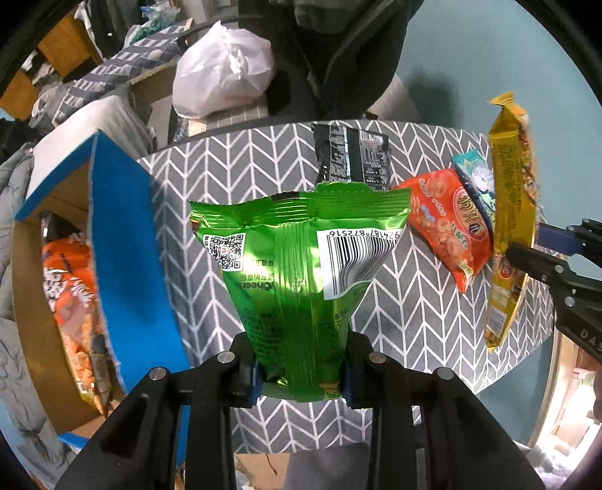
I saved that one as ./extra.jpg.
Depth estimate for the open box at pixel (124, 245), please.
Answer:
16.0cm.
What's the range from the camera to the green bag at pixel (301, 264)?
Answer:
6.8cm.
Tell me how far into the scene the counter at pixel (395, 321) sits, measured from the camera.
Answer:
22.4cm.
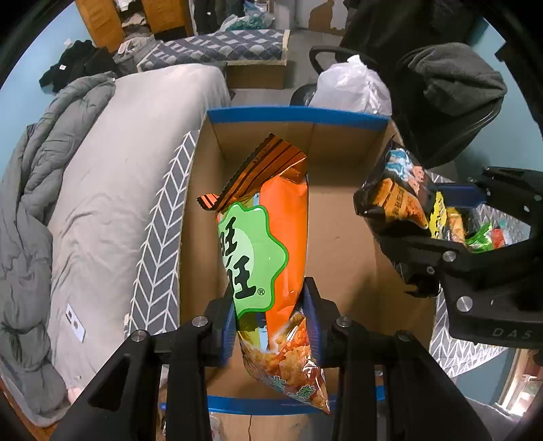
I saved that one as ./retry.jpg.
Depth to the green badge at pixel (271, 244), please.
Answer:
8.9cm.
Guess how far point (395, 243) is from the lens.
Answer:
10.3cm.
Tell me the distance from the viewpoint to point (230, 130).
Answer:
23.4cm.
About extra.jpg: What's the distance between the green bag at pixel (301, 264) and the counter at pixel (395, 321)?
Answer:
19.8cm.
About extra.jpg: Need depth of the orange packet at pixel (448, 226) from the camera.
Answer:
21.0cm.
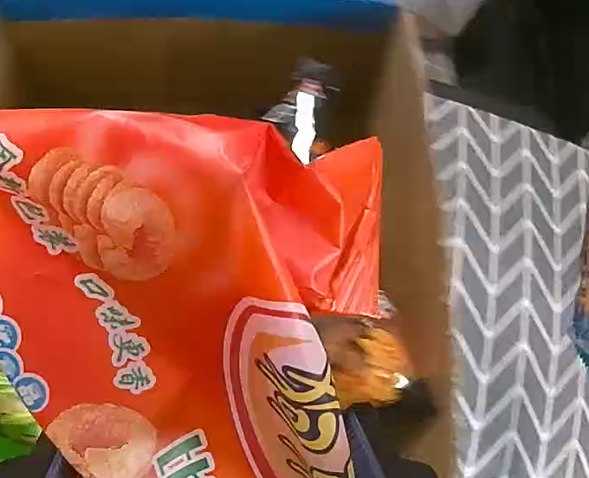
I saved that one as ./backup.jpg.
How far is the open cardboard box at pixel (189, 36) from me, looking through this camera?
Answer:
28.0cm.
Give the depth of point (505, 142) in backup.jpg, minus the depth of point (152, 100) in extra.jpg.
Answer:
-65.3cm.
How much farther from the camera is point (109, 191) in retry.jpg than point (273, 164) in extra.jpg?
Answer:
34.0cm.
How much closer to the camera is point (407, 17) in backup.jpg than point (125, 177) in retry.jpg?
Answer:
34.2cm.
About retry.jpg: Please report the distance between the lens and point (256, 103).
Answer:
126.8cm.
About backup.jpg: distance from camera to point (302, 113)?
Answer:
22.4cm.
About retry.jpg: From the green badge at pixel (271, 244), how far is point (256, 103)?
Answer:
147.7cm.
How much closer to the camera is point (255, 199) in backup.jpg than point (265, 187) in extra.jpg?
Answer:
16.2cm.
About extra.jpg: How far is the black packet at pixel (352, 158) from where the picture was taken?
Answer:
21.9cm.
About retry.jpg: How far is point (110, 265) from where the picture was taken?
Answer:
51.6cm.
